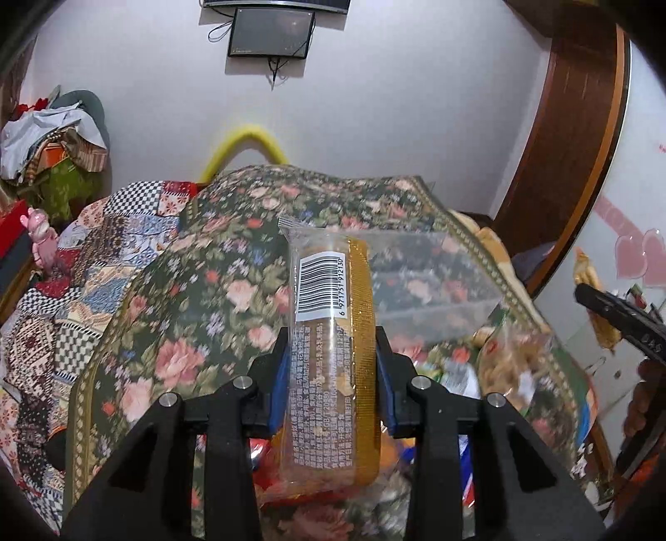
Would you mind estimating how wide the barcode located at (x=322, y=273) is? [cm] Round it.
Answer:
2 centimetres
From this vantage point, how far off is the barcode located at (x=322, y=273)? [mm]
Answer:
109 millimetres
